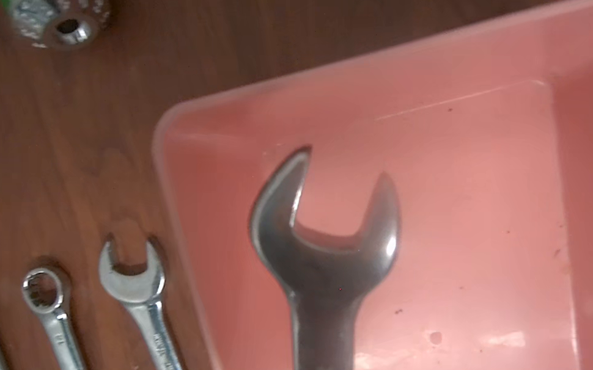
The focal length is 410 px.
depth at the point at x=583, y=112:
165mm.
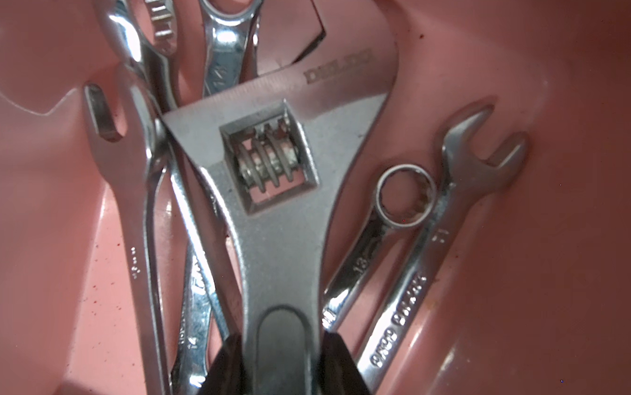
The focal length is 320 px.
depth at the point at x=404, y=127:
107mm.
